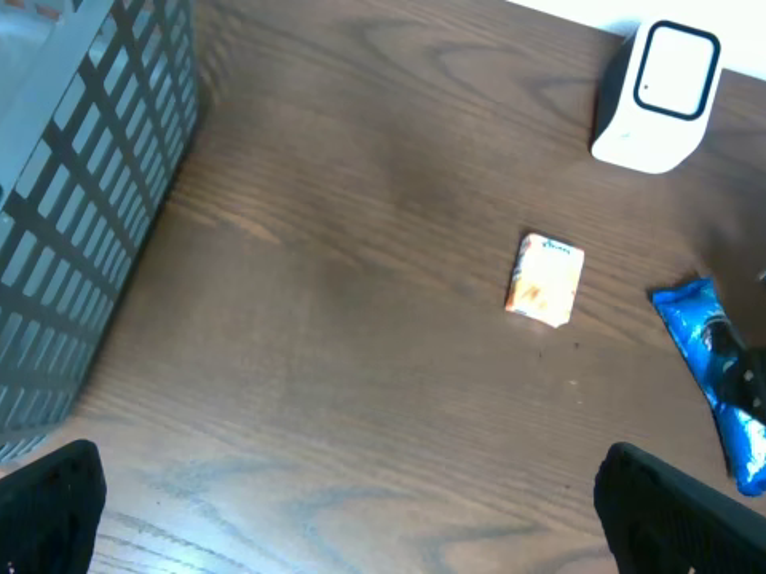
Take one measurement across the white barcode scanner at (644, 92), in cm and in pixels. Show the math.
Real span ≈ 10.2 cm
Edge pixels: (603, 82), (709, 110)
Span in pixels = √((709 - 603)² + (110 - 82)²) = 110 px
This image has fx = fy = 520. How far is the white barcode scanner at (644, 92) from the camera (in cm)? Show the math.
Distance = focal length · real span / span in pixels = 520 · 10.2 / 110 = 48.2 cm
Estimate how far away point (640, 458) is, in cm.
8.4
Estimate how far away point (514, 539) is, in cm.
43.4
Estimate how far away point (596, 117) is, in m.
0.550
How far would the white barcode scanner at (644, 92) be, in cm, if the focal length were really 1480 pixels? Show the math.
Distance = focal length · real span / span in pixels = 1480 · 10.2 / 110 = 137.2 cm
